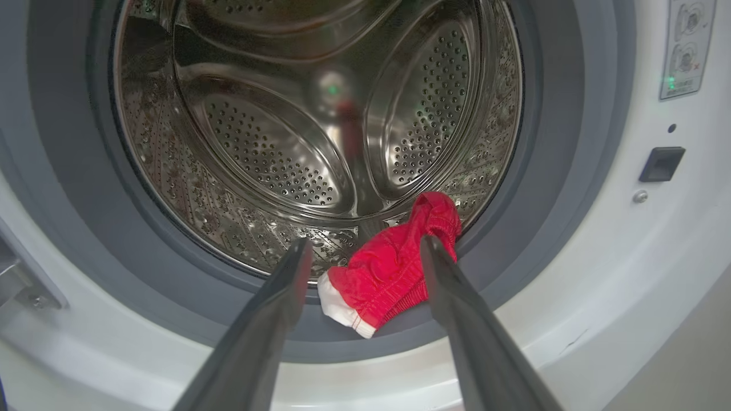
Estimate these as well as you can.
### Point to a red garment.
column 388, row 274

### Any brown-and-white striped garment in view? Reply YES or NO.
NO.

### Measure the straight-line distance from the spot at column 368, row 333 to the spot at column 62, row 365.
Roughly 23.3 cm in a straight line.

